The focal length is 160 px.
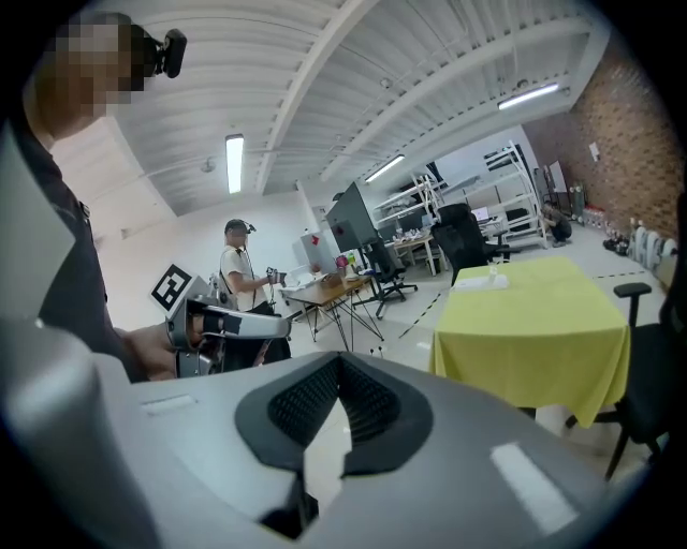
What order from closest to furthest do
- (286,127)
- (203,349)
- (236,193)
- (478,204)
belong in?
(203,349), (286,127), (236,193), (478,204)

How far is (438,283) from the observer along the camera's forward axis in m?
2.44

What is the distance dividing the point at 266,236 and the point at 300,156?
164.5cm

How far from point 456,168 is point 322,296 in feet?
21.53

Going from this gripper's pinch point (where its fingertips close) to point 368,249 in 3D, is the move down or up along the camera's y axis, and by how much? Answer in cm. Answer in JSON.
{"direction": "up", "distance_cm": 38.6}

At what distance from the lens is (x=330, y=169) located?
325.6 centimetres

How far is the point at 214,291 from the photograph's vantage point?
0.650 feet

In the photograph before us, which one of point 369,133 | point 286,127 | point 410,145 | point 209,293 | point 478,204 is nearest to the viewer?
point 209,293

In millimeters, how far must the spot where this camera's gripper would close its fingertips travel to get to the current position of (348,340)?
1953

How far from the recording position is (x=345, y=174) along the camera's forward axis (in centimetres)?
388.9

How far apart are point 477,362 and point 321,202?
12.686ft

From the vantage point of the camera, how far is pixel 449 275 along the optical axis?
2.60 meters

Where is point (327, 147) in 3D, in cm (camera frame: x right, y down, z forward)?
(-26.0, -228.8, 252.4)

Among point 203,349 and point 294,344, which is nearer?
point 203,349

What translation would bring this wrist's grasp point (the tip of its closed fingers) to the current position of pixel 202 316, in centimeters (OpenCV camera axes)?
(-15.4, -0.2, 4.2)

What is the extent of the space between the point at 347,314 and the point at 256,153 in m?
2.96

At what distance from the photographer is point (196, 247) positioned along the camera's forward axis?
2310mm

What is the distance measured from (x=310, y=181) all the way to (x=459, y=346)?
13.265ft

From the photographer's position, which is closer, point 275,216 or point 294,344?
point 294,344

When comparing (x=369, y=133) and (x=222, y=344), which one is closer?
(x=222, y=344)

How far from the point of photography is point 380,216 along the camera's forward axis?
15.708 ft

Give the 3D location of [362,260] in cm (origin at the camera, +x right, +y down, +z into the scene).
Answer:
(31.1, -19.1, 248.3)

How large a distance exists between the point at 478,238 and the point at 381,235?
10.299 ft

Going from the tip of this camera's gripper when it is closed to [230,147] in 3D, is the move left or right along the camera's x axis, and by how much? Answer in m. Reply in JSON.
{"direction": "left", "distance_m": 1.143}

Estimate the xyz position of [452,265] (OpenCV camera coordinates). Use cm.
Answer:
(94.5, -5.9, 123.1)

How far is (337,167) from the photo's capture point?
312.6 centimetres

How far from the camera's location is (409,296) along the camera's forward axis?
242.1 cm
